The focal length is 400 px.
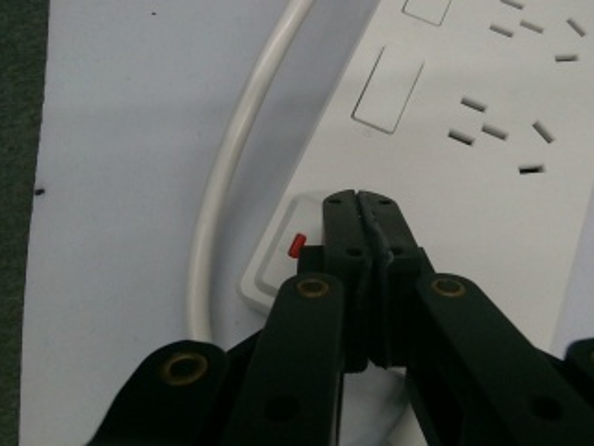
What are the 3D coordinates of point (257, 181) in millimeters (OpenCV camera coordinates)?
(-14, -14, 142)

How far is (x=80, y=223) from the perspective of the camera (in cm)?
14.1

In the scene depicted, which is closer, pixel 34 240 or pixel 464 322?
pixel 464 322

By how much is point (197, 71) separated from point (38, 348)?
10.8cm

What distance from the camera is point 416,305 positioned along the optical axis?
2.86 inches

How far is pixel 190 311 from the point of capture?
123 millimetres

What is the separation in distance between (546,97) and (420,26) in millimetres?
46

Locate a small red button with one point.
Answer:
(296, 246)

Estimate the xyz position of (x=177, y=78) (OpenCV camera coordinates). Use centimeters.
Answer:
(-4.4, -5.4, 15.4)

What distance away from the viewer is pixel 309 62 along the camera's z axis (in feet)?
0.505

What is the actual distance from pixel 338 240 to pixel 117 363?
0.288ft

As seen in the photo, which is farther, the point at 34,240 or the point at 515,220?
the point at 34,240

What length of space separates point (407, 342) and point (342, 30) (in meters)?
0.127

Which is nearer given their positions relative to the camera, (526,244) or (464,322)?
(464,322)

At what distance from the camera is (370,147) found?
0.388 ft

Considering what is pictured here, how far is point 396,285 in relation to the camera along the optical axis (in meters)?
0.076

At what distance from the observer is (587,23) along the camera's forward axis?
0.420 ft

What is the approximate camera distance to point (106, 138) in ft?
0.487
